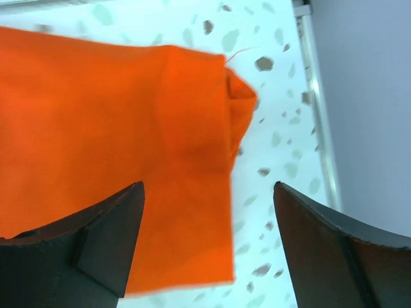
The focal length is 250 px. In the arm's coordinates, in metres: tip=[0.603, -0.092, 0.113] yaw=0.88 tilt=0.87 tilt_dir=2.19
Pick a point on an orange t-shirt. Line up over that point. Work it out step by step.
Orange t-shirt: at (110, 128)
Spot straight below the gripper: (181, 173)
Gap right in the image ≈ -0.061 m
Gap up in the image ≈ 0.039 m
Image right, in the arm's axes = (cos(yaw), sin(yaw)) = (cos(0.88), sin(0.88)) = (0.637, 0.771)
Image up, in the arm's axes = (-sin(yaw), cos(yaw)) = (-0.771, 0.637)
Move = gap right × image right + gap up × image up = -0.061 × (0.637, 0.771) + 0.039 × (-0.771, 0.637) = (-0.069, -0.022) m
Target = tip + move = (0.603, -0.092) + (-0.069, -0.022) = (0.534, -0.114) m
Length of the move = √((-0.069)² + (-0.022)²) = 0.072 m
Already lined up (within 0.02 m)? 0.072 ≥ 0.02, so no
